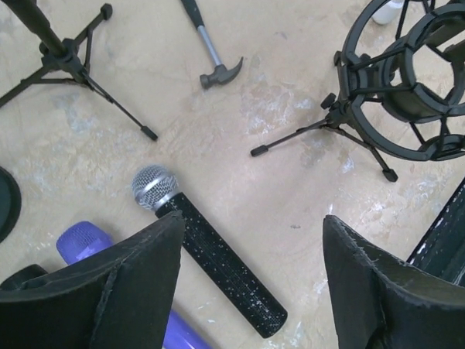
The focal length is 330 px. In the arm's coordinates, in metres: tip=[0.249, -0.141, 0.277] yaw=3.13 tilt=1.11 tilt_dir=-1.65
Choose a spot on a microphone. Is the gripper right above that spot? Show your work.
Microphone: pixel (209, 253)
Where the gripper would land: (233, 243)
Error right in the image ≈ -0.027 m
Error up in the image ≈ -0.011 m
Image right, in the arm's axes = (cos(yaw), sin(yaw)) = (cos(3.13), sin(3.13)) = (-1.000, 0.012)
Image up, in the arm's axes = (-sin(yaw), cos(yaw)) = (-0.012, -1.000)
Move = error right × image right + error up × image up = -0.027 × (-1.000, 0.012) + (-0.011) × (-0.012, -1.000) = (0.027, 0.011) m
Target = tip + move = (0.249, -0.141) + (0.027, 0.011) = (0.276, -0.130) m
Length of the move = √(0.027² + 0.011²) = 0.029 m
Lined up (within 0.02 m)? 0.029 ≥ 0.02, so no
